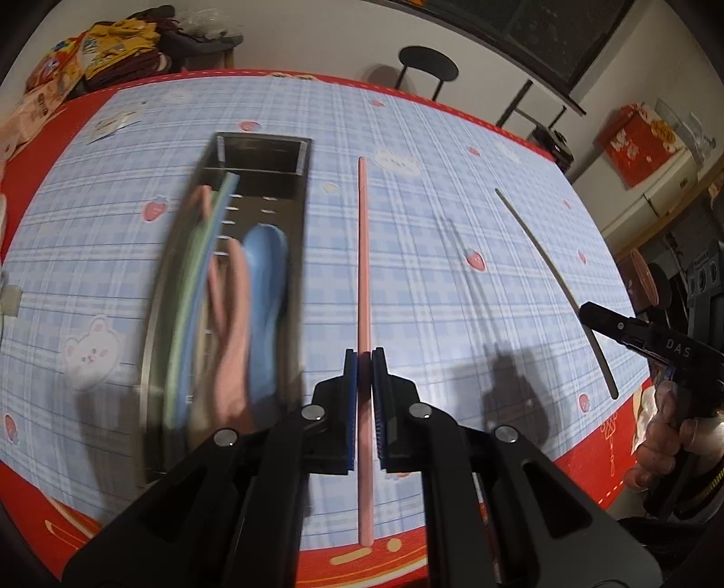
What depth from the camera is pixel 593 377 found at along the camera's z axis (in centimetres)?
26.5

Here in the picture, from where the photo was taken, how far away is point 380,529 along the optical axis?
0.14 m

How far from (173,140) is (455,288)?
0.35 meters

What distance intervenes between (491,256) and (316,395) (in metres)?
0.27

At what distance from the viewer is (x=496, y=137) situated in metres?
0.49

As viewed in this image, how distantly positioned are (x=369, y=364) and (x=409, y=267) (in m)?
0.15

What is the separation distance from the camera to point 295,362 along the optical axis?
143 mm

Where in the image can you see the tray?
[295,252]

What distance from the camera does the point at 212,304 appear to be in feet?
0.55

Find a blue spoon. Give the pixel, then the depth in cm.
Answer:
(267, 279), 17.7 cm

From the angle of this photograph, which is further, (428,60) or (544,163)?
(428,60)

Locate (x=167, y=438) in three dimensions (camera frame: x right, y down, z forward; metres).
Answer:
(-0.115, 0.088, 0.117)

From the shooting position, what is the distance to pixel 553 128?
47.57 inches

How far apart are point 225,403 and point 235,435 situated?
76mm

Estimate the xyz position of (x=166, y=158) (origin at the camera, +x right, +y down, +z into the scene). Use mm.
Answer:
(-214, -145, 223)

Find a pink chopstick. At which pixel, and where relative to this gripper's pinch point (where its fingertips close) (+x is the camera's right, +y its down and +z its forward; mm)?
(363, 252), offset (1, -57, 34)

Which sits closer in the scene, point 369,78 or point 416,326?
point 416,326

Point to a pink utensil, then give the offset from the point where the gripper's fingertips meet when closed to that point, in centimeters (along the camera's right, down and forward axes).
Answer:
[232, 324], offset (-7.5, -1.5, 1.8)

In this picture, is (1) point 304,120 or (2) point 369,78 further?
(2) point 369,78

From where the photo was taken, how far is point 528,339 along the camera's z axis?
0.831 ft

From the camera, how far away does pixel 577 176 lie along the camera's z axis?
1.55m
